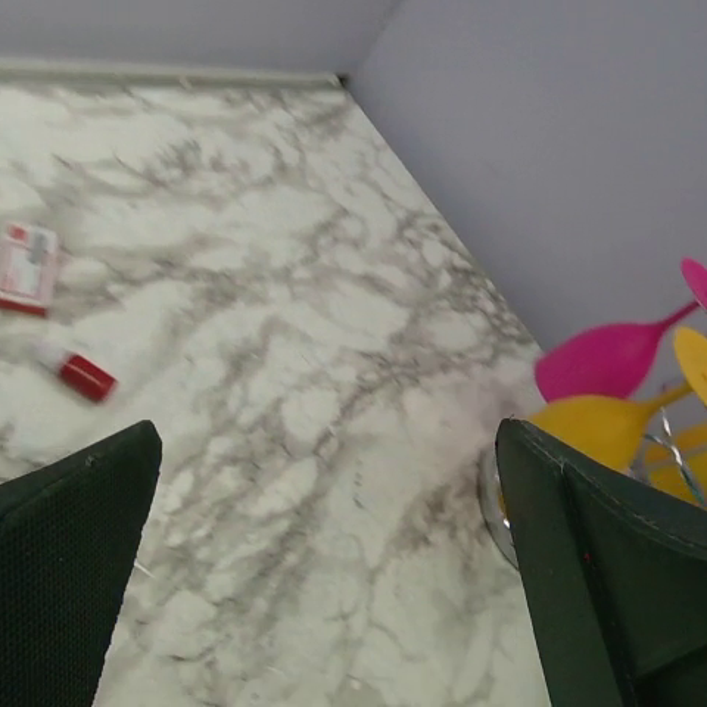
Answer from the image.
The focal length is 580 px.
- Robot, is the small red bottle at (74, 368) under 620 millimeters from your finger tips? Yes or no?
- Yes
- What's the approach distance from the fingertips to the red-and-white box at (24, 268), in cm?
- 22.1 centimeters
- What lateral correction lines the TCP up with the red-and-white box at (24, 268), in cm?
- Left 21.9 centimeters
